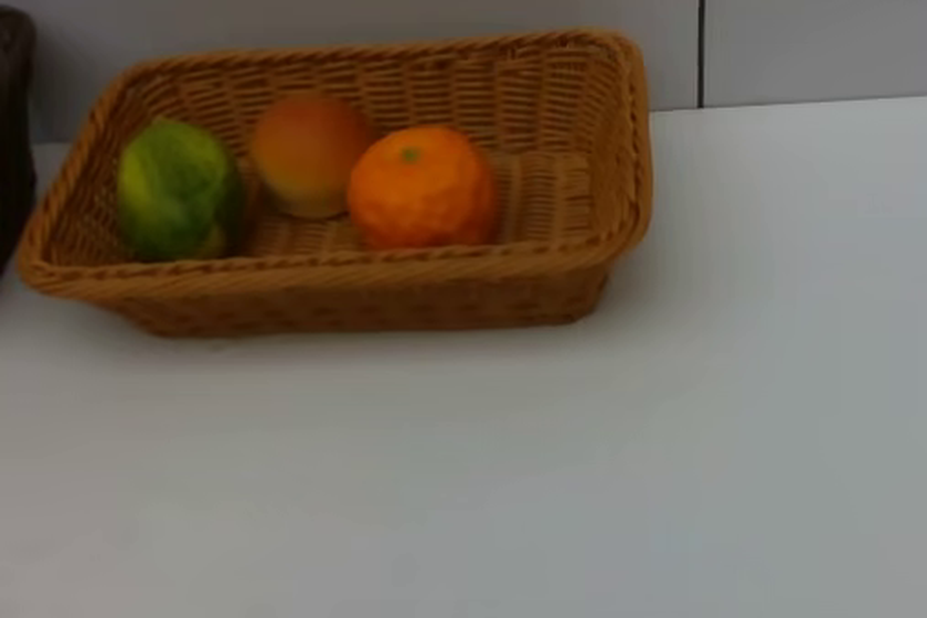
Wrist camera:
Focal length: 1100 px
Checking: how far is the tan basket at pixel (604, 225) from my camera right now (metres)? Roughly 0.540 m.
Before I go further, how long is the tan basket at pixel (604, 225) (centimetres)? Roughly 29.8 cm.
